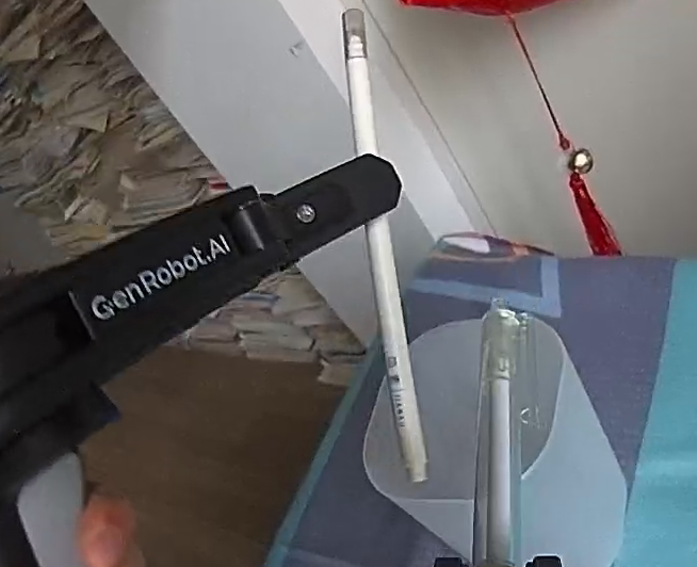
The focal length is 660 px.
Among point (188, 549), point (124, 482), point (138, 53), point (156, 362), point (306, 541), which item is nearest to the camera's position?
point (306, 541)

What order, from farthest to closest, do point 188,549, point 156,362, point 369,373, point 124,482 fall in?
1. point 156,362
2. point 124,482
3. point 188,549
4. point 369,373

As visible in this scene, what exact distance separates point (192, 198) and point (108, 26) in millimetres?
421

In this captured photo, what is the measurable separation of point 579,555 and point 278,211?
0.539ft

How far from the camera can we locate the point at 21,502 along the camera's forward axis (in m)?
0.12

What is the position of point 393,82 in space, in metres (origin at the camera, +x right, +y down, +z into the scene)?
(0.035, -0.188, 0.596)

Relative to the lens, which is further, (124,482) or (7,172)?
(124,482)

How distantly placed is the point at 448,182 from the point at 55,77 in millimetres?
646

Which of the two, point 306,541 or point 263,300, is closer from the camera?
point 306,541

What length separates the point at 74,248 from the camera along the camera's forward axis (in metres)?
1.48

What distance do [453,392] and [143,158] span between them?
0.87 meters

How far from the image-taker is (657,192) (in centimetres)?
53.6

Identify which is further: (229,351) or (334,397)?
(229,351)

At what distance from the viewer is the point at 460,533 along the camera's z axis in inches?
7.98

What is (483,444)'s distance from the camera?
0.458 ft

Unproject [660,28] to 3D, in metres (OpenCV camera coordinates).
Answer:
(0.214, -0.198, 0.419)

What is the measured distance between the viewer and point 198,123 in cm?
68.8

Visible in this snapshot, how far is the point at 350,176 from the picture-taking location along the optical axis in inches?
7.22

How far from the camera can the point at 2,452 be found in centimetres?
10.4

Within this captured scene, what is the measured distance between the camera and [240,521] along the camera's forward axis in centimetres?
111.8

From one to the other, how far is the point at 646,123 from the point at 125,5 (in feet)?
1.61

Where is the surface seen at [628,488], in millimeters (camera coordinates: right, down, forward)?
(115, 84, 243)

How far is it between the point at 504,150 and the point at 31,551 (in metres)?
0.56
